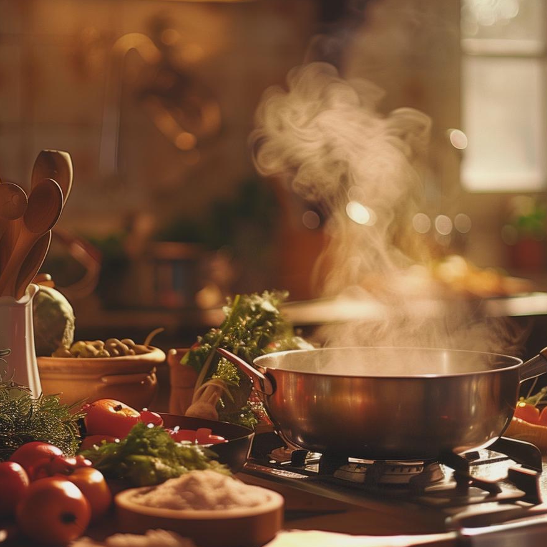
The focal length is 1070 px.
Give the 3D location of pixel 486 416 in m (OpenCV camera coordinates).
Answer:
(0.23, 0.15, 1.14)

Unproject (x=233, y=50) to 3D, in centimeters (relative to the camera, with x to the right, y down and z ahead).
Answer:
(-15, -86, 417)

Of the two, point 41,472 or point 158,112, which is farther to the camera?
point 158,112

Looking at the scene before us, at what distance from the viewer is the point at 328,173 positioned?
2.21 meters

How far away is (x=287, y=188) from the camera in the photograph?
417cm

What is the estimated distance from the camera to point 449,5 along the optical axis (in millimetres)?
4632

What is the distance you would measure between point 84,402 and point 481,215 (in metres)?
3.46

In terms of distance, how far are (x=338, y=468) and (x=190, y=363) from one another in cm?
37

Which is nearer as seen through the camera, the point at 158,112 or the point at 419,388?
the point at 419,388

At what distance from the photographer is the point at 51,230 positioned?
1.41 meters

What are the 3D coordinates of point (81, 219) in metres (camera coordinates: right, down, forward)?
(-0.70, -0.20, 3.91)

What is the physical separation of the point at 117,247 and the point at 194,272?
0.91ft

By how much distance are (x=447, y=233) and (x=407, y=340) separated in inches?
102

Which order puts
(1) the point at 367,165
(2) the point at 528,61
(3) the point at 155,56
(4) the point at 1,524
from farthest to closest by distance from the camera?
1. (2) the point at 528,61
2. (3) the point at 155,56
3. (1) the point at 367,165
4. (4) the point at 1,524

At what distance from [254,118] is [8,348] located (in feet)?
9.85

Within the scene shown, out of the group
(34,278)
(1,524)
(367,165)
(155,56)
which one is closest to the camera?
(1,524)

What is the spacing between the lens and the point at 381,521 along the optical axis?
41.5 inches

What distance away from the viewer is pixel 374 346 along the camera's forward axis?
1.44m

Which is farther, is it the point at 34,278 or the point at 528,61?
the point at 528,61

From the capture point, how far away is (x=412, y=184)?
4.54 m

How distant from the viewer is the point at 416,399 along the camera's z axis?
1.10 meters

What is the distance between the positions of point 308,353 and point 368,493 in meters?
0.27

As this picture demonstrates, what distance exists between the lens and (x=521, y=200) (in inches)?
185
